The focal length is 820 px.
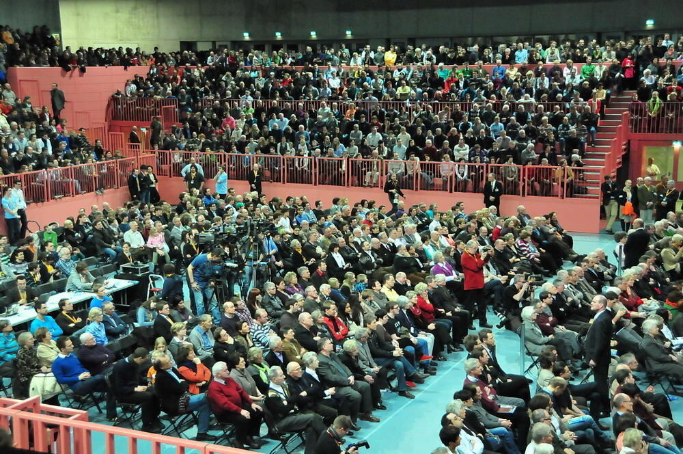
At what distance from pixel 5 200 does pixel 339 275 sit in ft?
31.9

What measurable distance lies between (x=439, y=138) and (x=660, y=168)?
7637 mm

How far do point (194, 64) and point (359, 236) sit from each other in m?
20.9

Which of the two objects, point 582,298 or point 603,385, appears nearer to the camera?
point 603,385

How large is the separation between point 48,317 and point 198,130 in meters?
18.1

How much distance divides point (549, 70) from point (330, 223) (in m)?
13.9

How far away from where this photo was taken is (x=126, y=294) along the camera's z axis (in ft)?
47.4

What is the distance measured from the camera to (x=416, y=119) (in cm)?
2638

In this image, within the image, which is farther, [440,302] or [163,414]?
[440,302]

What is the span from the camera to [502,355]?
13172 mm

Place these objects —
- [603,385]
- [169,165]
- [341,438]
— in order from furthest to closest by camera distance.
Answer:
[169,165], [603,385], [341,438]

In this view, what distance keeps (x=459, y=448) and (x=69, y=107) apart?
26.9 m

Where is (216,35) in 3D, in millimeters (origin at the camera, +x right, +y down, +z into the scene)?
(-6080, -9294, 39875)

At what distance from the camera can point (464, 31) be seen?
3584cm

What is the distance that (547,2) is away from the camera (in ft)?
112

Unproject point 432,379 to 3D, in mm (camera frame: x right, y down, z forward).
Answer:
(1349, 2249, 12164)

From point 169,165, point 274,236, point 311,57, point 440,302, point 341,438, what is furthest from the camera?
point 311,57

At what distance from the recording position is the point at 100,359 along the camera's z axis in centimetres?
1051

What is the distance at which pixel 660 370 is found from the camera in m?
11.3

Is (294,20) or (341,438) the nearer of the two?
(341,438)

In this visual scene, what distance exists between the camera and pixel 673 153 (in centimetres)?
2648

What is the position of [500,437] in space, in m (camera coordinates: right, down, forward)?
(1.76, 2.33, 9.13)

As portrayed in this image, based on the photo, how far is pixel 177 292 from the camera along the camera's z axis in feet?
43.8
